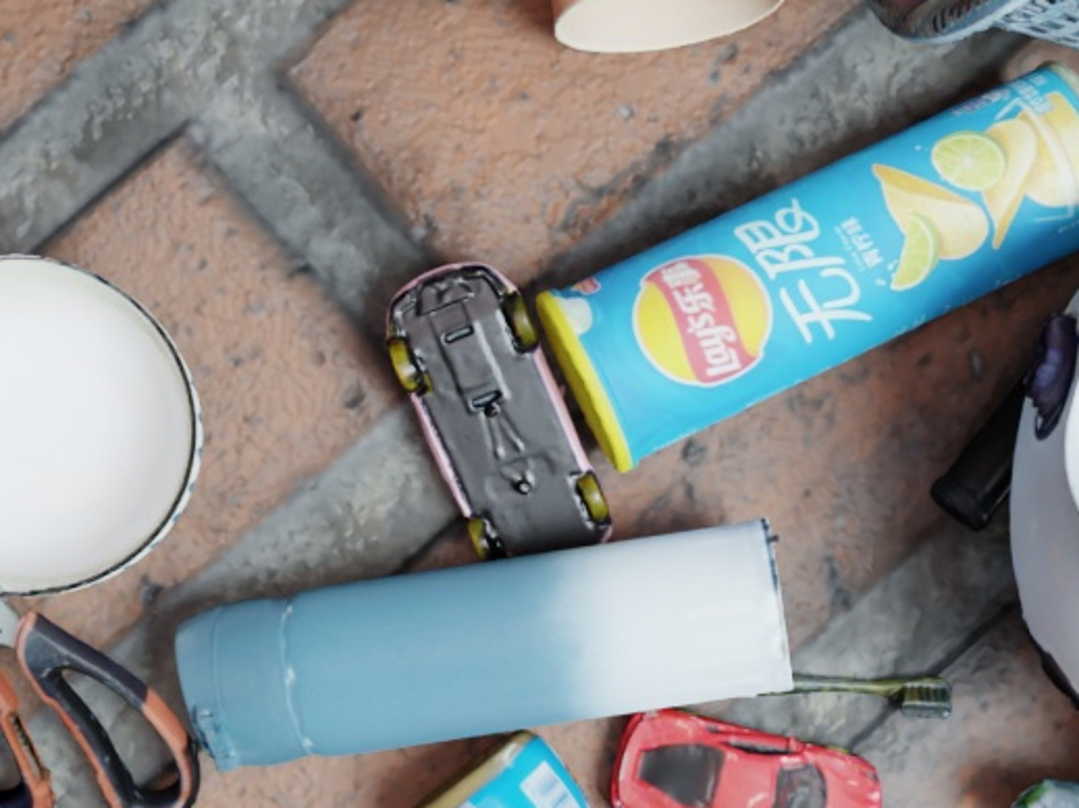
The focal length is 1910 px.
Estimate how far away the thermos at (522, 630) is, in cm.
69.0
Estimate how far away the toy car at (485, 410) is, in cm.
71.2
